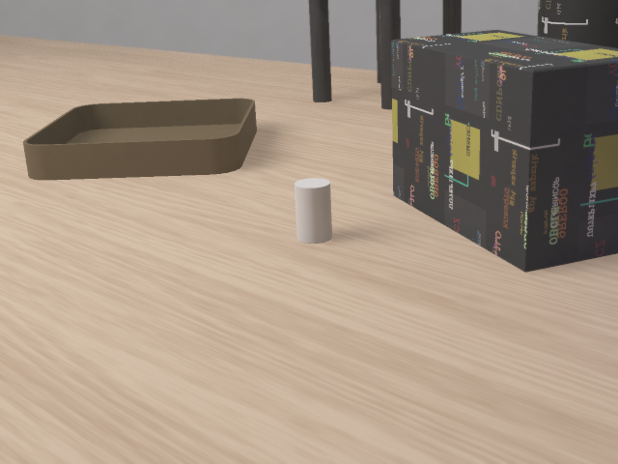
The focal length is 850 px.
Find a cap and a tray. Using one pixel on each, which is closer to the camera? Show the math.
Cap: at (313, 210), depth ≈ 40.1 cm
Tray: at (144, 128), depth ≈ 65.9 cm
Compare the depths: 40.1 < 65.9
Closer: cap
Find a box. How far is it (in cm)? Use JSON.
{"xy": [510, 142], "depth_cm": 35.5}
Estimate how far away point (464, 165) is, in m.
0.393
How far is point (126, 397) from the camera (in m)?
0.278
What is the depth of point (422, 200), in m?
0.439
